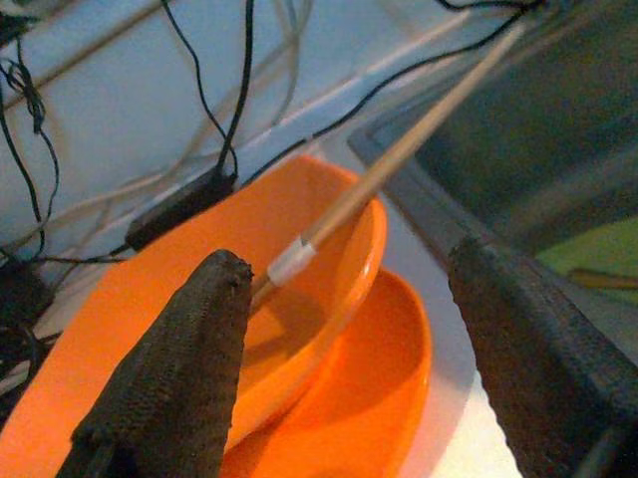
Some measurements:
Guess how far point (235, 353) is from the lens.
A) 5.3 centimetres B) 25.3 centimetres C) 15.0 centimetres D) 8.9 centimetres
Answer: D
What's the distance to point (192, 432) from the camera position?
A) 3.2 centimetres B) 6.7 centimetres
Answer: B
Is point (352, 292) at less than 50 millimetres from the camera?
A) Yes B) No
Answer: B
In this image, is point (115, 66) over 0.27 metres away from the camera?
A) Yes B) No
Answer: A
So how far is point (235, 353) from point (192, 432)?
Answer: 2.3 centimetres
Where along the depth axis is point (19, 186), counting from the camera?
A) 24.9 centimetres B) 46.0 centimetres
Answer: B
